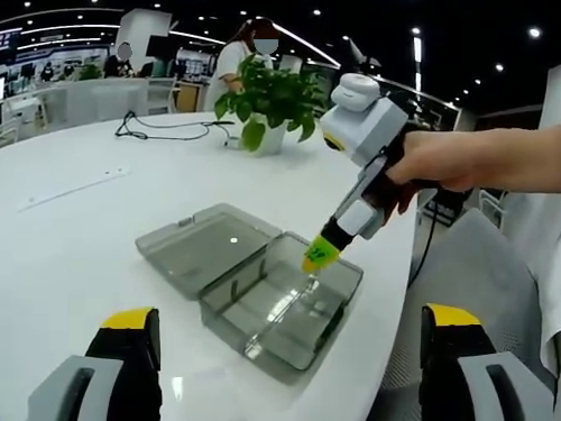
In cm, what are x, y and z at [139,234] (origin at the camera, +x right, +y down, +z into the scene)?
(-20.2, 3.4, 29.6)

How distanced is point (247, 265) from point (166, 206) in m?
0.209

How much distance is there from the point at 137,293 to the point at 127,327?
6.99 inches

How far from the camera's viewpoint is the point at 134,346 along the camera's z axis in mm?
63

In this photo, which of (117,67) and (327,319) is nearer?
(327,319)

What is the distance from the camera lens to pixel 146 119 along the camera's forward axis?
0.878 m

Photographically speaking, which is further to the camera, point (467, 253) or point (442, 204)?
point (442, 204)

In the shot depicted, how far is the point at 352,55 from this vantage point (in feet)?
5.637

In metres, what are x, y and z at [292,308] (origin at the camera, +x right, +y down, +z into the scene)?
(0.013, 0.112, 0.256)

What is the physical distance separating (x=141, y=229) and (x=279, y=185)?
328 mm

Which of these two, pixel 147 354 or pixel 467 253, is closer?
pixel 147 354

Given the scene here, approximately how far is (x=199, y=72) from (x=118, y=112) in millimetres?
4746

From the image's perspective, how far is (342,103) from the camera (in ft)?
0.610

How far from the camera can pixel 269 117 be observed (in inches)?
25.27

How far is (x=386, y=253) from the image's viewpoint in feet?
1.303

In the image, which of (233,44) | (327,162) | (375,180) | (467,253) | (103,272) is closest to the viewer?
(375,180)

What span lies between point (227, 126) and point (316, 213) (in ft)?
2.310

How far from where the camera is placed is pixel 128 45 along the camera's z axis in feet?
7.983

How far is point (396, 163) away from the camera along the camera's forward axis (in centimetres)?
18.4

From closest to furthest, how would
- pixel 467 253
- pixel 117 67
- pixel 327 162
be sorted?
pixel 467 253 < pixel 327 162 < pixel 117 67

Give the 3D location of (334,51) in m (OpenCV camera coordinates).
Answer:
(1.181, -3.530, 4.282)

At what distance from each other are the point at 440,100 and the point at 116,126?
582.0cm

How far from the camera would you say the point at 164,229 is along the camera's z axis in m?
0.276
